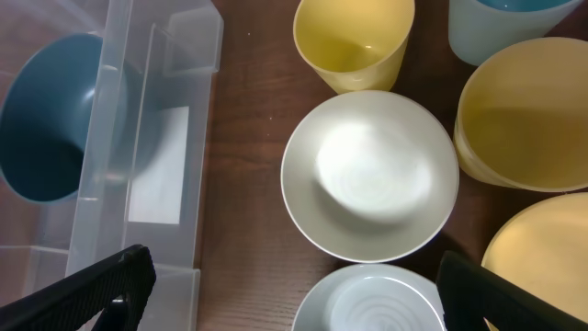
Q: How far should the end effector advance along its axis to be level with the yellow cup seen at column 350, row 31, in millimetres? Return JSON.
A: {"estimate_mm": 196}
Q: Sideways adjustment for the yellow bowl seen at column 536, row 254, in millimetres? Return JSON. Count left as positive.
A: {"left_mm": -165}
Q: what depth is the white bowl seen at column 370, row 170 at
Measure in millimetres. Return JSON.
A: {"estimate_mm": 245}
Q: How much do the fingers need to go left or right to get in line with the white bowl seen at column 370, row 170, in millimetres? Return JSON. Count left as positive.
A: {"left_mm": -64}
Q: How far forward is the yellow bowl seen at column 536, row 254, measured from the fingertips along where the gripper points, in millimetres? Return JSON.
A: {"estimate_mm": 86}
